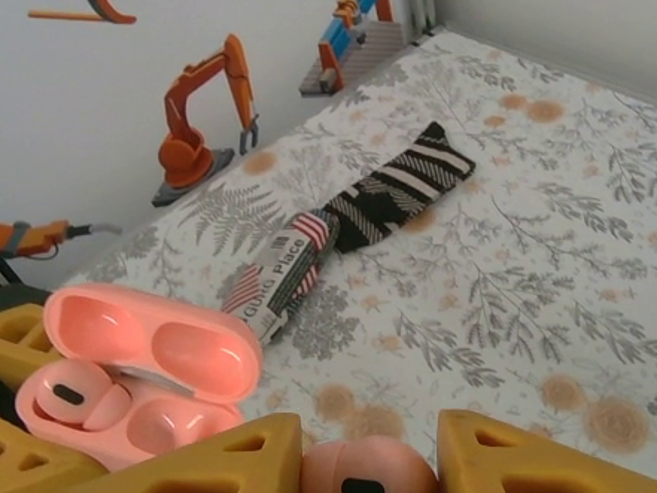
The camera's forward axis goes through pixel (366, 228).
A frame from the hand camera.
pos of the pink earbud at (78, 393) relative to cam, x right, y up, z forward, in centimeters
(-7.1, -4.1, 14.3)
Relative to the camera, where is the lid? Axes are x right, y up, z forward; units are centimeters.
(-4.4, -3.1, 14.8)
